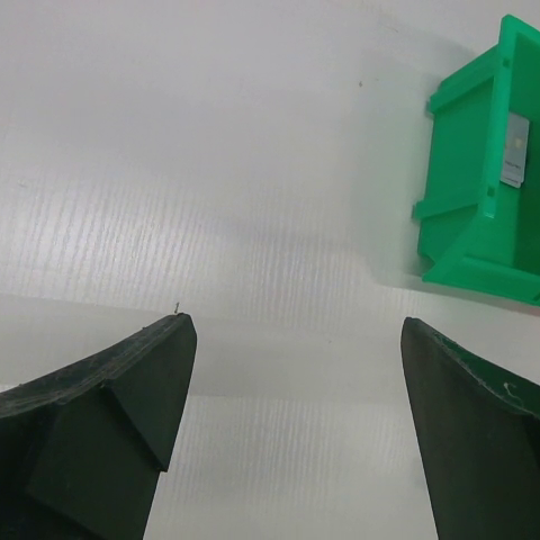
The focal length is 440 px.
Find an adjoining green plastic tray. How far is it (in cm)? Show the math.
Pixel: (462, 147)
Opposite edges: (502, 296), (539, 32)
Apparent size = √((539 - 502)² + (296 - 32)²) = 267 px
Real size ≈ 18.2 cm
Depth = focal length × real size / apparent size = 440 × 18.2 / 267 = 30.0 cm
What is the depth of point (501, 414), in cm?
7.1
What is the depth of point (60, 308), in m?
0.249
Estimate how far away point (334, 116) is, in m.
0.323
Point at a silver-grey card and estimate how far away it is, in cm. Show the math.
Pixel: (515, 150)
Opposite edges: (511, 184), (518, 116)
Apparent size = √((518 - 511)² + (184 - 116)²) = 68 px
Real size ≈ 5.9 cm
Depth = focal length × real size / apparent size = 440 × 5.9 / 68 = 38.2 cm
